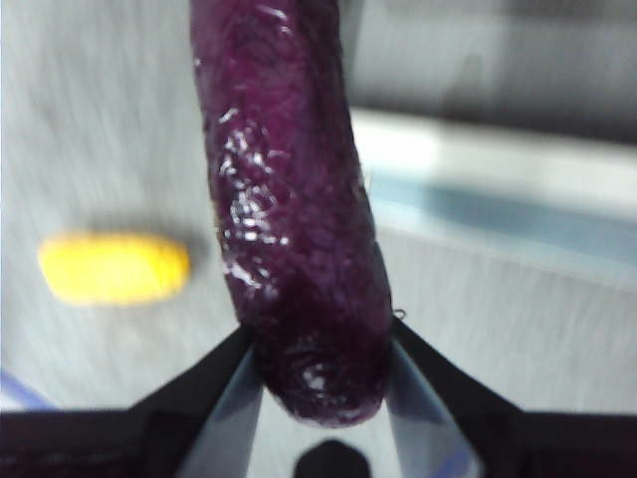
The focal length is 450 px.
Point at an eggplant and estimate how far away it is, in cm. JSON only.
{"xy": [306, 276], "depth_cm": 9.7}
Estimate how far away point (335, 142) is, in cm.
9.6
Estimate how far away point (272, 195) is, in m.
0.094
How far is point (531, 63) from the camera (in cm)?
20.9
